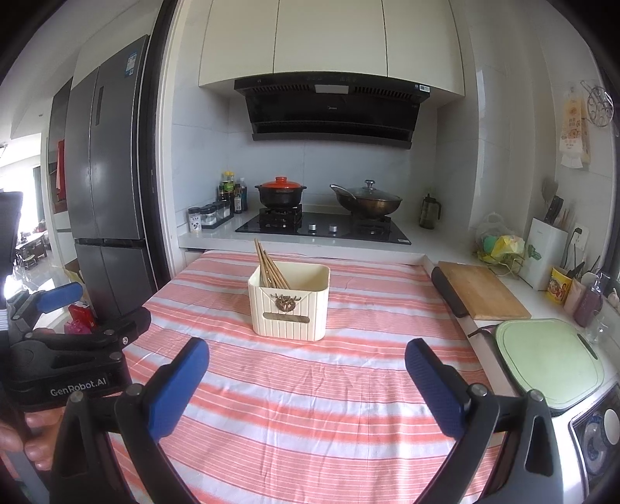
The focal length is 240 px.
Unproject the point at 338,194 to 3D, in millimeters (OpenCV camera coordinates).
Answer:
(150, -341, 1070)

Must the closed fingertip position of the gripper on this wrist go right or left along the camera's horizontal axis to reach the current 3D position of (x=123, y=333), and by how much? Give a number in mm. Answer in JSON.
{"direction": "left", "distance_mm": 115}

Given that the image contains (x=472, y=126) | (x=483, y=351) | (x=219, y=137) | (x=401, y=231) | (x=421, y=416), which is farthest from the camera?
(x=219, y=137)

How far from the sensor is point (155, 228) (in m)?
0.863

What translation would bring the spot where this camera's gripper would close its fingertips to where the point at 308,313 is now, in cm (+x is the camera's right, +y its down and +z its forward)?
(0.4, 5.4, 33.5)

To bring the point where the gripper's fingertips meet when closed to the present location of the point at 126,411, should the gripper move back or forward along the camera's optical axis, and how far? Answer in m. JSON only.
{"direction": "back", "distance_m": 0.075}

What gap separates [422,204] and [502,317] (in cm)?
94.4

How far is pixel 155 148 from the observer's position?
2.351ft

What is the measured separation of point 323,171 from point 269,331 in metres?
1.079

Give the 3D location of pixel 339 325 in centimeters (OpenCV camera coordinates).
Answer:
(7.8, 13.3, 53.7)

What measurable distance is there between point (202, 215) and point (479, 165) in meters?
1.247

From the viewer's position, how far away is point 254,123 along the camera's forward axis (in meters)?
1.109

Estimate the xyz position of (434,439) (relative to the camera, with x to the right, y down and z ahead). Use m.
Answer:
(0.204, 0.272, 0.264)

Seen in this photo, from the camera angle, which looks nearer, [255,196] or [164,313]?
[164,313]

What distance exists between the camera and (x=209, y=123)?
1.014 meters

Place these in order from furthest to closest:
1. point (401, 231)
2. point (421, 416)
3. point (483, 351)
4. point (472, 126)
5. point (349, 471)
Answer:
1. point (401, 231)
2. point (472, 126)
3. point (483, 351)
4. point (421, 416)
5. point (349, 471)

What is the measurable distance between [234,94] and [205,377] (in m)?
1.402

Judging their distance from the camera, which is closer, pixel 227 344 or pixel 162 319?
pixel 227 344

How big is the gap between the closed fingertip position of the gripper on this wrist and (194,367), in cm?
6.4

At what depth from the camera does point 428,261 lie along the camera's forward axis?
788 mm

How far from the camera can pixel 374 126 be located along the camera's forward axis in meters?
1.048

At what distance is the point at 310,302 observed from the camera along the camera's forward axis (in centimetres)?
45.2

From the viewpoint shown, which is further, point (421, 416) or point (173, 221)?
point (173, 221)

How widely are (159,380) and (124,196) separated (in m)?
1.149

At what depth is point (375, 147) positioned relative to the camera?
119.9 centimetres

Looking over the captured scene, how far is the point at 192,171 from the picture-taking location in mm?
980

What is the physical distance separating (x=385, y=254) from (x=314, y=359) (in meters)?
0.546
